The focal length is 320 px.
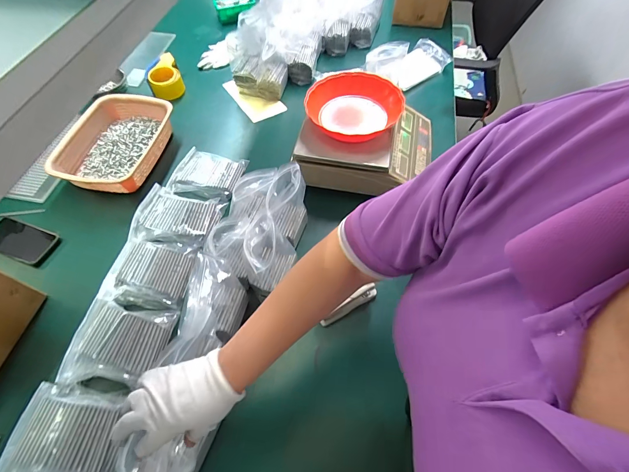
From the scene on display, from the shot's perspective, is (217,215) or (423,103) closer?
(217,215)

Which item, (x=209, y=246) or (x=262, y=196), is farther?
(x=262, y=196)

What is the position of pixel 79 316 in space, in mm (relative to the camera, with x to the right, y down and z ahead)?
(-491, 168, 659)

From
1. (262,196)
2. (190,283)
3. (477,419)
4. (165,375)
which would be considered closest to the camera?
(477,419)

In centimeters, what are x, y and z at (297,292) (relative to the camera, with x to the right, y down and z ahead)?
(-2.0, 6.6, 37.3)

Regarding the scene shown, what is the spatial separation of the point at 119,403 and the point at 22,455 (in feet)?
0.42

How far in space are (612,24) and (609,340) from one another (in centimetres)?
152.5

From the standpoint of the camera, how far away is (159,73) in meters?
0.93

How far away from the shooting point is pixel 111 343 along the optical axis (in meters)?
0.52

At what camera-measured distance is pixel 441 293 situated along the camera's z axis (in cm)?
27.9

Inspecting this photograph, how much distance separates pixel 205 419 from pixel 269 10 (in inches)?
44.20

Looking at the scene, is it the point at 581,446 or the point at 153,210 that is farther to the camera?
the point at 153,210

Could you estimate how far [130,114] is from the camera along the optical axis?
863 mm

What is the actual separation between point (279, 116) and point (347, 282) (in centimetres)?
71.5

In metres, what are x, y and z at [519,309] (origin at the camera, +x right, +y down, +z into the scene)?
(0.138, 0.049, 0.213)

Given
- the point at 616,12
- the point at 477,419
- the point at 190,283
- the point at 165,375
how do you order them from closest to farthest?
the point at 477,419, the point at 165,375, the point at 190,283, the point at 616,12

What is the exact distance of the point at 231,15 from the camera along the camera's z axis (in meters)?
1.14

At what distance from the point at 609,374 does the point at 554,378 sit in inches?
1.00

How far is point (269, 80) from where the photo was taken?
90.4 centimetres

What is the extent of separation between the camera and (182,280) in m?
0.59

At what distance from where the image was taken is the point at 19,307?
55.8 cm

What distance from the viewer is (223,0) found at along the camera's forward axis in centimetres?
118.0

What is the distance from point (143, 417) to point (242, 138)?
0.71 m
